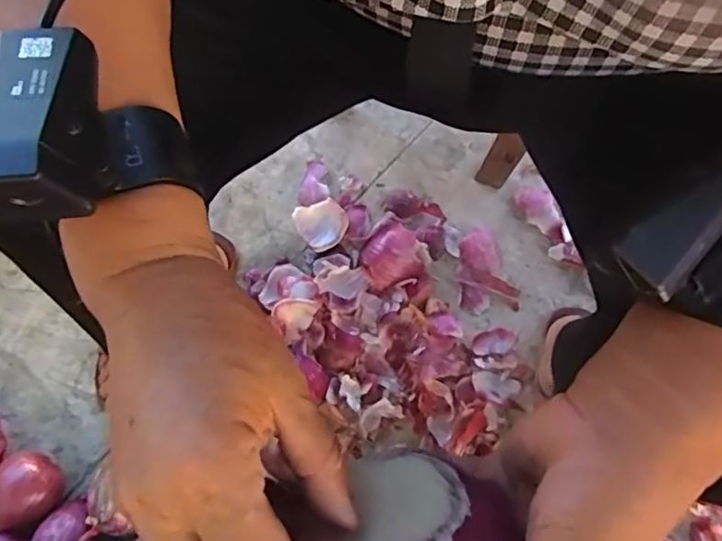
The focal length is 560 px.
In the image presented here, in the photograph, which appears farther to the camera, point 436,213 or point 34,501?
point 436,213

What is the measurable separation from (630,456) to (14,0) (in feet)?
1.01

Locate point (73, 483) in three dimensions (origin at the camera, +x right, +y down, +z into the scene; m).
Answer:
(-0.348, 0.256, 0.664)

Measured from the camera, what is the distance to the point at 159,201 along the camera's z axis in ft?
0.70

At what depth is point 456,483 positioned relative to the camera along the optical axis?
230mm

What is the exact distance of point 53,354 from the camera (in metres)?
0.70

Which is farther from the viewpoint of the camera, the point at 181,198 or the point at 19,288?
the point at 19,288

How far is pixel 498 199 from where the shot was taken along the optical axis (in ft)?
2.57

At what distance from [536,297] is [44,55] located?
0.67 m

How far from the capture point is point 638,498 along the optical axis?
205 mm

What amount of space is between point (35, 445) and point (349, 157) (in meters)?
0.55

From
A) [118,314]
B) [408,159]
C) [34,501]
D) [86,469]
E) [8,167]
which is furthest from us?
[408,159]

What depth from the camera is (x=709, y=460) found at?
21.0 centimetres

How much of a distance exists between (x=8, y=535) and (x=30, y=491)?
5.5cm

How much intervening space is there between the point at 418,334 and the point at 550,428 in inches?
18.65

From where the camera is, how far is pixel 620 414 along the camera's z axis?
221 mm

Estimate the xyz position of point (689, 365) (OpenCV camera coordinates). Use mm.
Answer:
(123, 35, 223)

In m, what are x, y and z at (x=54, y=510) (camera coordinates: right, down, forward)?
(-0.347, 0.271, 0.622)

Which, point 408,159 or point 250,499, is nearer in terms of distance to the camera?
point 250,499

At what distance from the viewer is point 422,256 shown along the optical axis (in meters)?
0.73

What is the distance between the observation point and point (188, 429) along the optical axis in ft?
0.55

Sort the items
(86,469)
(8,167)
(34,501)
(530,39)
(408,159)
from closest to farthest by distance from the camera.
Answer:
(8,167) → (530,39) → (34,501) → (86,469) → (408,159)

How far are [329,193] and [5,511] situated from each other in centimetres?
53.6
